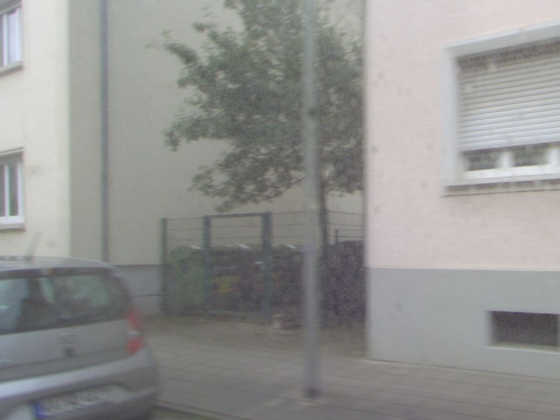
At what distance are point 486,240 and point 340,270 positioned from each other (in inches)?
214

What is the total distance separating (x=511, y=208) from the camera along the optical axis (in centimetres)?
572

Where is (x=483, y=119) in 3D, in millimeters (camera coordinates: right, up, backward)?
(2318, 999, -6182)

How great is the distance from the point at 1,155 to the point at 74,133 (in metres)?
2.62

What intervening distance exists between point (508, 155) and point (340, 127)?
113 inches

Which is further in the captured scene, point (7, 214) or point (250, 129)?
point (7, 214)

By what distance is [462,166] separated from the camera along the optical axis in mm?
6284

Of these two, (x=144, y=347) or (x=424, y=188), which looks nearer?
(x=144, y=347)

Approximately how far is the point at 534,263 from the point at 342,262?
4449 mm

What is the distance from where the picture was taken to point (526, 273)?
5.52m

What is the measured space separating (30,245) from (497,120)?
950 cm

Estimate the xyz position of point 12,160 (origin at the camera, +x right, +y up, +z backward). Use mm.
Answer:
(-5508, 938, -13054)

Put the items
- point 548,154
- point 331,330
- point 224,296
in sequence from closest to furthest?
point 548,154
point 331,330
point 224,296

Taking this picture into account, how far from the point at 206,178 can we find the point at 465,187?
27.0 feet

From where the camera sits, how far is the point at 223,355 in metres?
7.58

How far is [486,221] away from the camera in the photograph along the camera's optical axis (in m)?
5.91

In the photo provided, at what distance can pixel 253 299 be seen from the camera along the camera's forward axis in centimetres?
1268

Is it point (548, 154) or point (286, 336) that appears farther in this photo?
point (286, 336)

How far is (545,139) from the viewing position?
569 centimetres

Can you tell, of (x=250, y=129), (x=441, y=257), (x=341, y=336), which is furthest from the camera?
(x=250, y=129)

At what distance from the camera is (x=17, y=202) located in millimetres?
14364

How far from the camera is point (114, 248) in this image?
11668 millimetres

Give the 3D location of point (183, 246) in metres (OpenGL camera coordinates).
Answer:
(-2.05, -0.78, -12.80)
